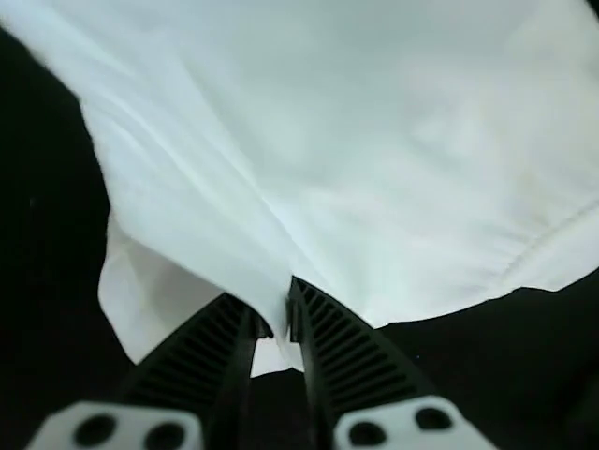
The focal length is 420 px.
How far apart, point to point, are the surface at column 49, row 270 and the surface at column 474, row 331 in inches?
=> 7.2
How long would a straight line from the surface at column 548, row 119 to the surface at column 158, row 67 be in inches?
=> 5.4
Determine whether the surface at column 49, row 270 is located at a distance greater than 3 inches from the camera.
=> yes
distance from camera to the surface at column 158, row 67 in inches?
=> 5.5
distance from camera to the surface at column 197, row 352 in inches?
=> 3.8
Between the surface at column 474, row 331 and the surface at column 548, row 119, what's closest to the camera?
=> surface at column 548, row 119
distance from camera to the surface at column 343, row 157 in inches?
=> 6.1
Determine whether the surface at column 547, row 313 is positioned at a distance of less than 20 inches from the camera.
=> yes
